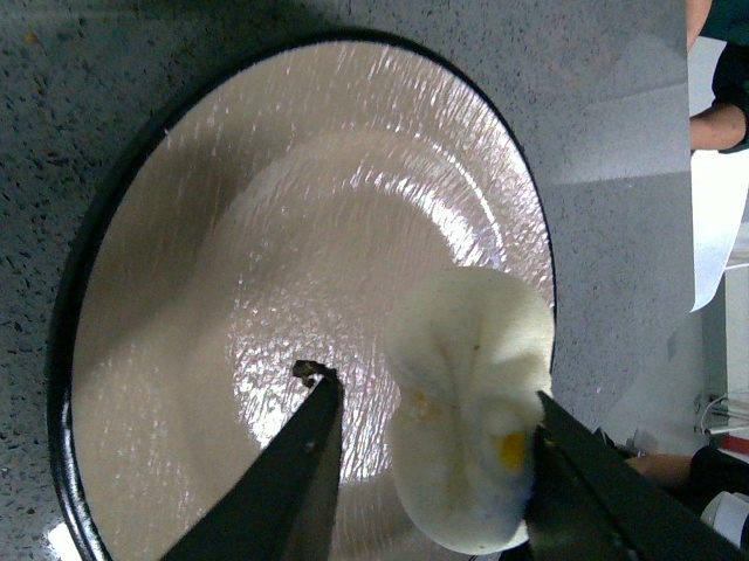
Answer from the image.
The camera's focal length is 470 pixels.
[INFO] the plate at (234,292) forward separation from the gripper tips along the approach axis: 51 mm.
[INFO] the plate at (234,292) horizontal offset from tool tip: 53 mm left.
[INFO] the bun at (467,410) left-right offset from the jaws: 9 mm right.
